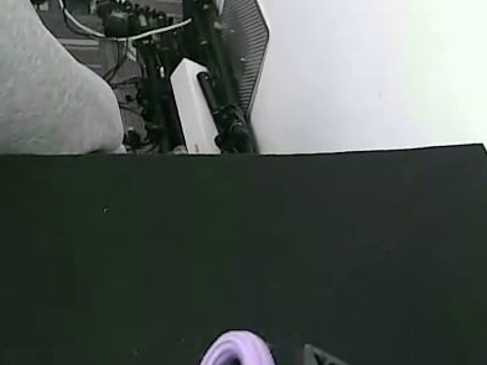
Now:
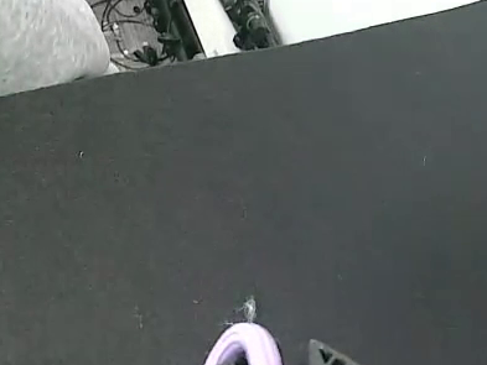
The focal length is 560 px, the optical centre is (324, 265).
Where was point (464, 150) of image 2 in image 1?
[408, 254]
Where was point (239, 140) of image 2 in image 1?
[235, 219]
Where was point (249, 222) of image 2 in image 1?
[234, 282]
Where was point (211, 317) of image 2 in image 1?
[192, 354]
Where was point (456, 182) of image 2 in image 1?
[400, 277]
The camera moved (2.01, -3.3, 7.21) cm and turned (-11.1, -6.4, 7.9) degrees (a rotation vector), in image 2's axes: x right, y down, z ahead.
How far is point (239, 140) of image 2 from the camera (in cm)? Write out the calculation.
In image 1: (235, 219)
Lens distortion: small
Without the rotation = (235, 219) rotated by (11.1, 6.4, -7.9) degrees = (283, 117)
Parallax in x = 283 - 239 = 44 px
Pixels from centre = 283 - 324 = -41 px
Depth = (focal length · move right - pixels from centre · move ahead) / parallax = (560 · 2.01 - (-41) · 7.21) / 44 = (1125.6 - (-295.61)) / 44 = 1421.21 / 44 = 32.3 cm
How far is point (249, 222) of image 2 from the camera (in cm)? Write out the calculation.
In image 1: (234, 282)
Lens distortion: small
Without the rotation = (234, 282) rotated by (11.1, 6.4, -7.9) degrees = (292, 181)
Parallax in x = 292 - 249 = 43 px
Pixels from centre = 292 - 324 = -32 px
Depth = (focal length · move right - pixels from centre · move ahead) / parallax = (560 · 2.01 - (-32) · 7.21) / 43 = (1125.6 - (-230.72)) / 43 = 1356.32 / 43 = 31.5 cm
